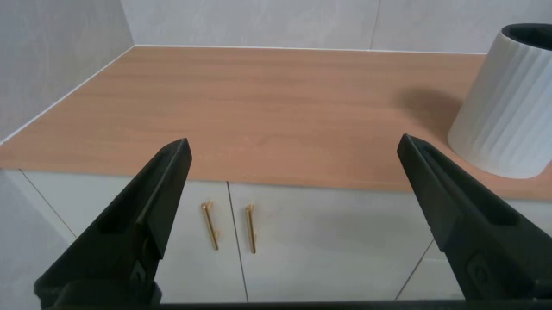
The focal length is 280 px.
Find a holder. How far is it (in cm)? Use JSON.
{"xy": [508, 99], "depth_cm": 39.4}
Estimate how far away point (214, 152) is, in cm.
49.5
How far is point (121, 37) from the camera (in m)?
0.852
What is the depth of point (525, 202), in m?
0.467
